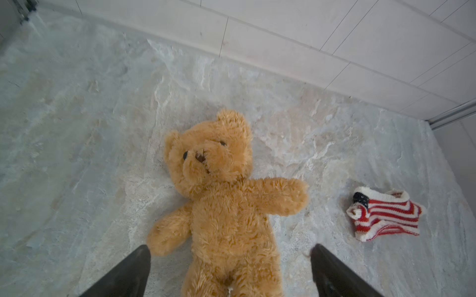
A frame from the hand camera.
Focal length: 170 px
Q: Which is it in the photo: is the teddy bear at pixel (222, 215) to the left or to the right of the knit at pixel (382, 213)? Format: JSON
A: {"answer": "left"}
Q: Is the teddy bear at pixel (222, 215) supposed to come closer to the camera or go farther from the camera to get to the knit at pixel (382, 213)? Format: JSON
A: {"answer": "farther"}
